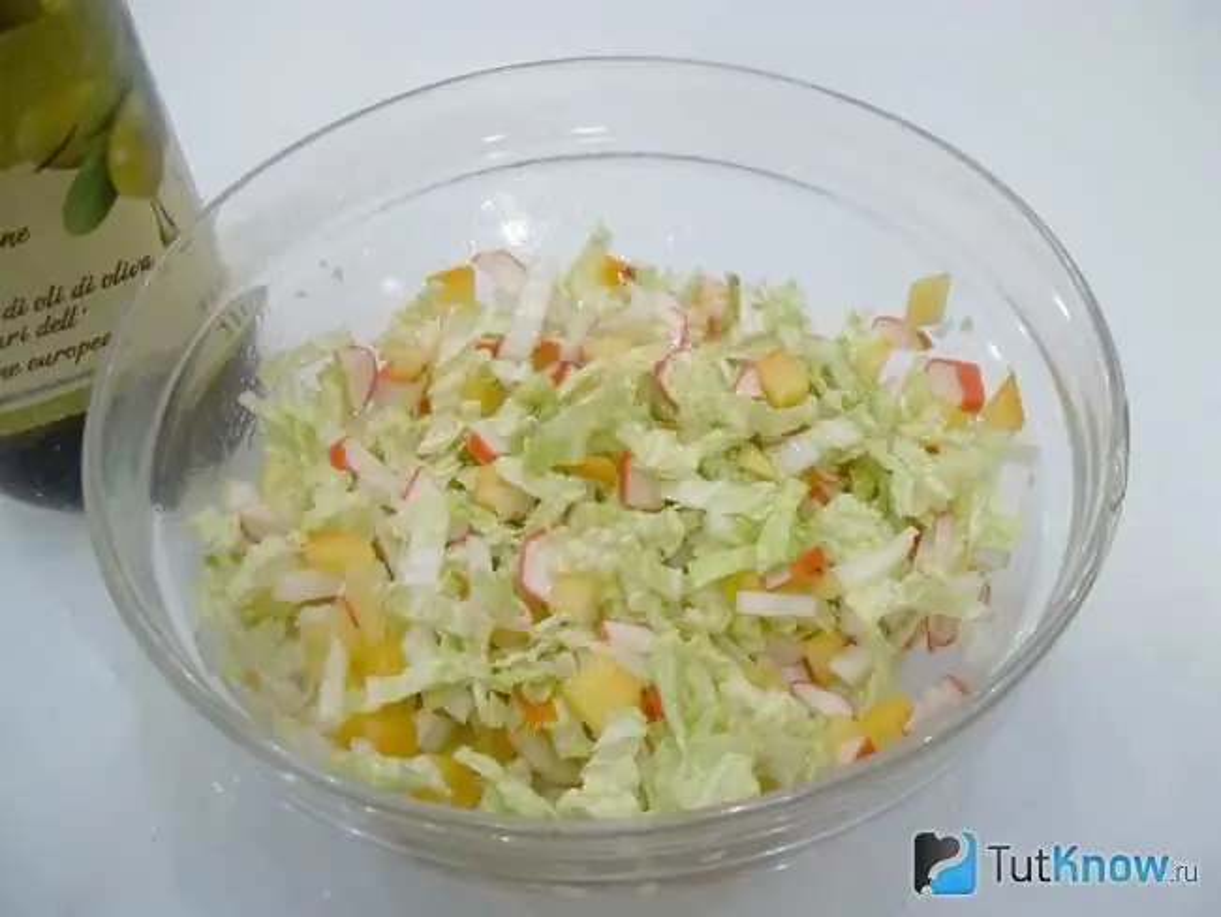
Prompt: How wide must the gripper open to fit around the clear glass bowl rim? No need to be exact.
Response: roughly 8in

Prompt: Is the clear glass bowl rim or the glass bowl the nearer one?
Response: the clear glass bowl rim

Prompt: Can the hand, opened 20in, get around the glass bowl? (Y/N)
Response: Y

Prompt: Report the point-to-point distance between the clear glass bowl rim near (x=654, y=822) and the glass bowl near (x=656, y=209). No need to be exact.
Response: roughly 8in

